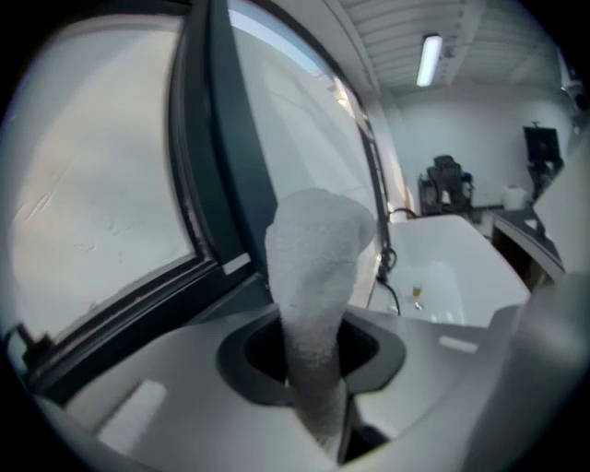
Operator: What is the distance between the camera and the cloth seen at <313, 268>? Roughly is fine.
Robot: 0.07 metres.
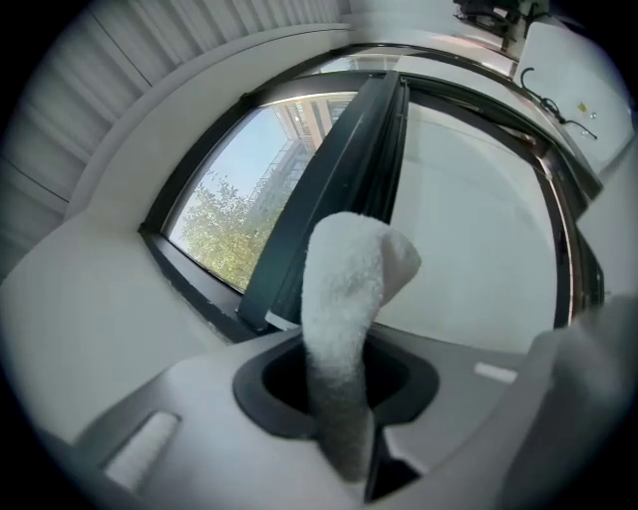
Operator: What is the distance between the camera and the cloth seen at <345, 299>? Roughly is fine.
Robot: 0.08 metres.
